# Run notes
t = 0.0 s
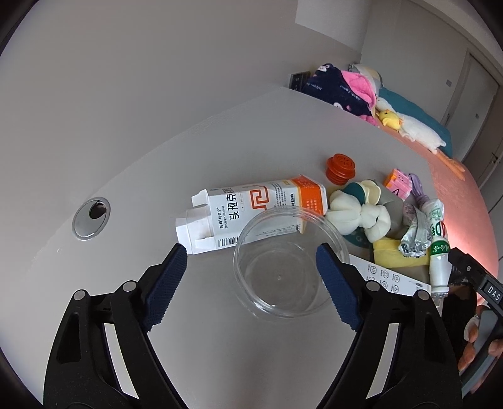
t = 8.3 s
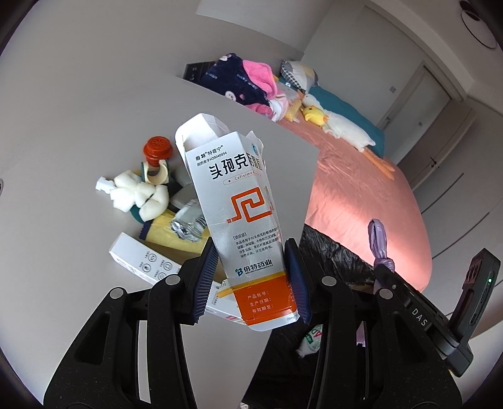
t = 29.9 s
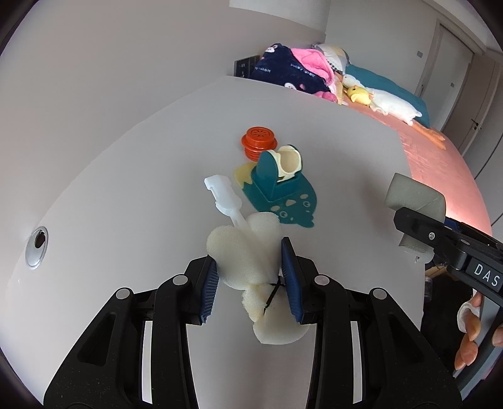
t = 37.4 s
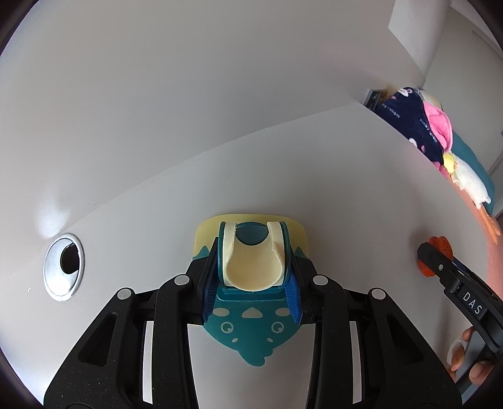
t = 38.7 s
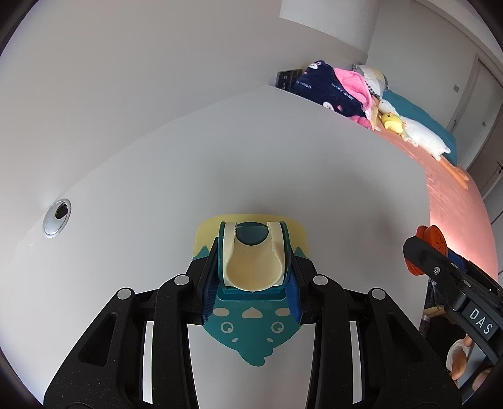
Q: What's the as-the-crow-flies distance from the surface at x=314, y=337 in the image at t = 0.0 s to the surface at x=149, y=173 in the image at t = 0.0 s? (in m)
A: 0.268 m.
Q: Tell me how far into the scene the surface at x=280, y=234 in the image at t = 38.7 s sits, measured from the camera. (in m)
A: 0.103 m.
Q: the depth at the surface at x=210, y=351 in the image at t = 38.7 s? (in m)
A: 0.121 m.
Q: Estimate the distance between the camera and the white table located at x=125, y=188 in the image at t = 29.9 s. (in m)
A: 0.200 m.
